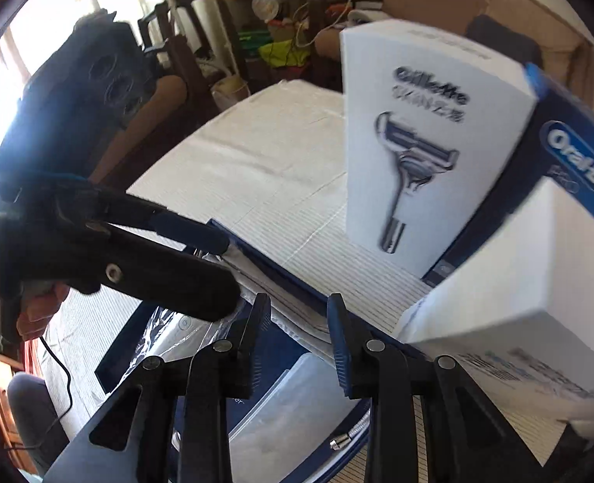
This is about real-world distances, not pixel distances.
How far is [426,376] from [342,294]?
0.569 ft

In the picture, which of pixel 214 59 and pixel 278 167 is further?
pixel 214 59

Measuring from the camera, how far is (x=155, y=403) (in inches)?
1.99

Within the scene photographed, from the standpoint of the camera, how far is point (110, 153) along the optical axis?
637 mm

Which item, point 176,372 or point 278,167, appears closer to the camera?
point 176,372

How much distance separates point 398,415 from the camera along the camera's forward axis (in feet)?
0.158

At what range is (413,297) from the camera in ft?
0.732

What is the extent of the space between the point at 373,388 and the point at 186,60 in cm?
108.3

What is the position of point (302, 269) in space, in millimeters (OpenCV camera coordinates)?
(5, 29, 255)

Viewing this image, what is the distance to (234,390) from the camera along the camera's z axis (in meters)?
0.065

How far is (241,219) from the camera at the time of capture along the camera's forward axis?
29.6 centimetres

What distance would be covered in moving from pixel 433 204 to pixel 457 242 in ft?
0.122

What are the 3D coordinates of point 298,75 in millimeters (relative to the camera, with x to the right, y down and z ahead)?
(9, -892, 1076)

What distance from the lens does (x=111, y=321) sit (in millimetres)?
271

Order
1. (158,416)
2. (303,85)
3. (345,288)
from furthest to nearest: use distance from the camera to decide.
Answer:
(303,85)
(345,288)
(158,416)

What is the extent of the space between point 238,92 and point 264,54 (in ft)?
1.082

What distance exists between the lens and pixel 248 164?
34.5 cm
